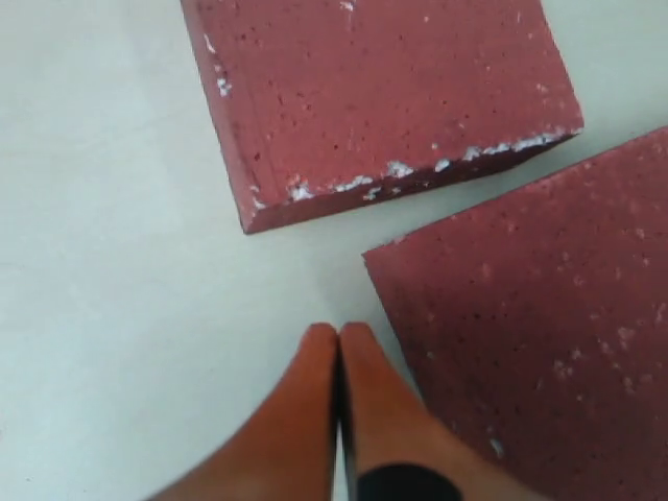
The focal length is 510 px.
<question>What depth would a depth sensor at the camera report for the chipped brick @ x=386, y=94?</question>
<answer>6.6 inches</answer>
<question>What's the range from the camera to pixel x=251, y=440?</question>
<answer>2.8 inches</answer>
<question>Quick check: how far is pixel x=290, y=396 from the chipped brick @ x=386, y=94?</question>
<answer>4.4 inches</answer>
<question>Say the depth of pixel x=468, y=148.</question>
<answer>6.7 inches</answer>
